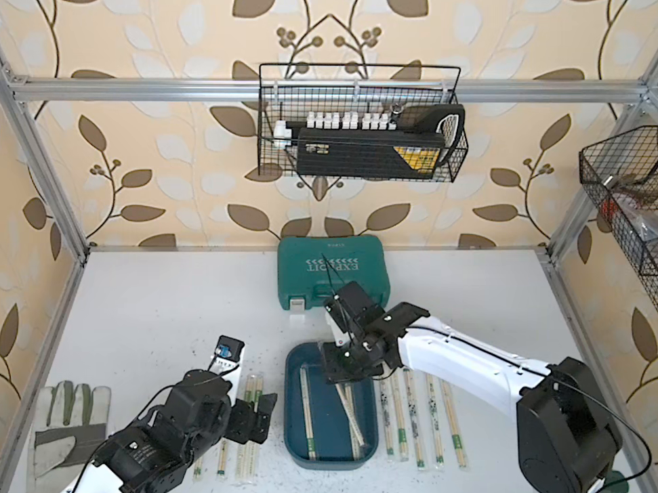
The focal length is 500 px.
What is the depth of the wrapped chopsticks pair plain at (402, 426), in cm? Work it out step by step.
Opposite edges: (402, 391), (402, 460)
Physical size ~ 13.2 cm
Apparent size = 460 - 391 = 69 px
Distance = focal length * physical size / apparent size = 500 * 13.2 / 69 = 95.7 cm
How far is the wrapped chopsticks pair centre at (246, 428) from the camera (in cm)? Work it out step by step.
Opposite edges: (244, 483), (248, 374)
Physical size ~ 21.0 cm
Apparent size = sqrt((248 - 244)**2 + (483 - 374)**2) = 109 px
Distance = focal length * physical size / apparent size = 500 * 21.0 / 109 = 96.3 cm
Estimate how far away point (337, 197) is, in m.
1.139
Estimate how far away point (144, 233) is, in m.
1.239
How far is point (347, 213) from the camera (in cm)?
118.2
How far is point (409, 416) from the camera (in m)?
0.951
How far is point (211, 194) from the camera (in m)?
1.132
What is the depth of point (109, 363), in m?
1.025
